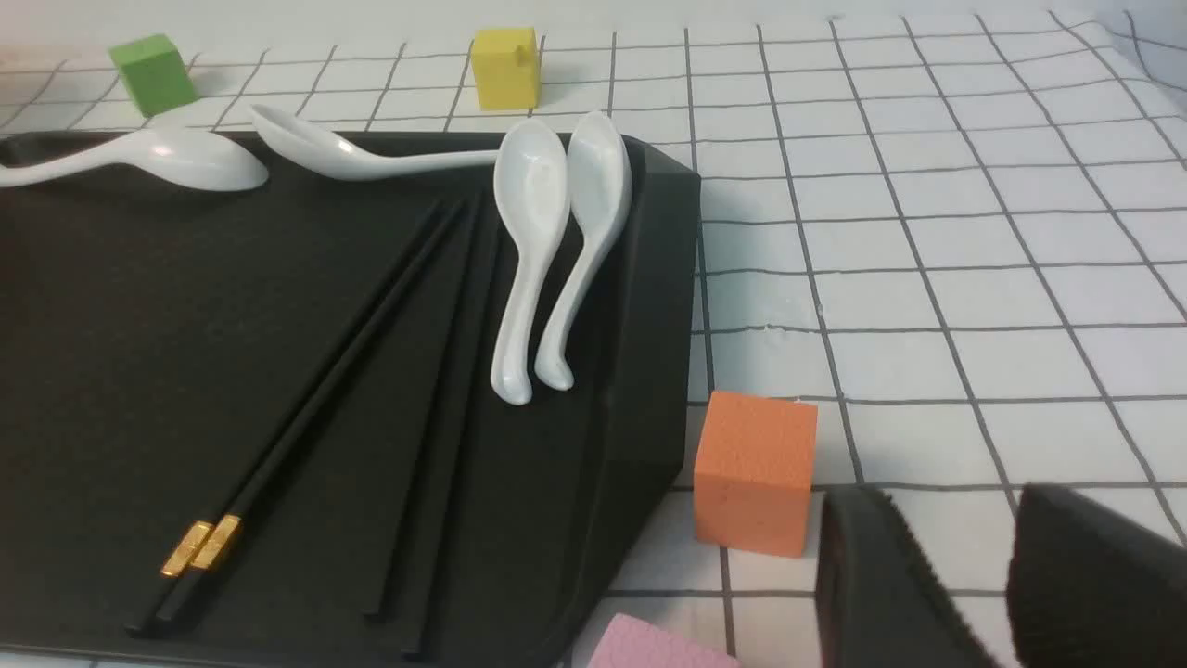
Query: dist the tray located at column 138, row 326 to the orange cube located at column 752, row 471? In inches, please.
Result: It comes to 10.7 in.
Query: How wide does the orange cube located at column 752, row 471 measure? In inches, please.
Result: I'd put it at 1.3 in.
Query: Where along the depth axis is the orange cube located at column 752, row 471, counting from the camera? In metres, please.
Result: Estimated at 0.242 m.
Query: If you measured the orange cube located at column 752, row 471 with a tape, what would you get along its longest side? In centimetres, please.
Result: 4.8 cm.
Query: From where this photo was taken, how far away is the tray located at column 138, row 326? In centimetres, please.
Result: Close to 36.1 cm.
